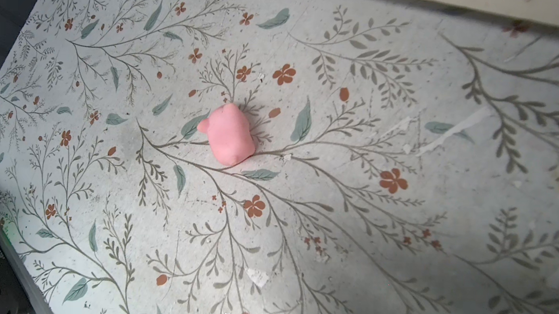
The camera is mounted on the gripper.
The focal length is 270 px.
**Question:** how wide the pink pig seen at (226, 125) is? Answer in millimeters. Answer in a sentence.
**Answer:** It's about 31 millimeters across.

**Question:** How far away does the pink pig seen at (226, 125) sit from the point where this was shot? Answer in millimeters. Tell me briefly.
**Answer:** Roughly 183 millimeters from the viewpoint.

